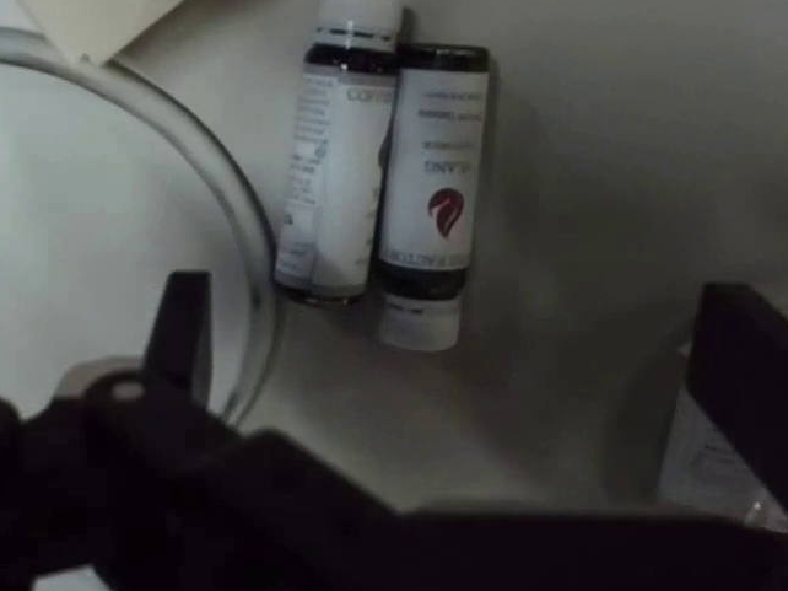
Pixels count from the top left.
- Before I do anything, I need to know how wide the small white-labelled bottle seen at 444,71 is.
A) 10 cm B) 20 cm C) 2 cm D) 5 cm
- C
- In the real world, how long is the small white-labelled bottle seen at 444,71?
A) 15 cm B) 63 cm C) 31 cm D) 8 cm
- D
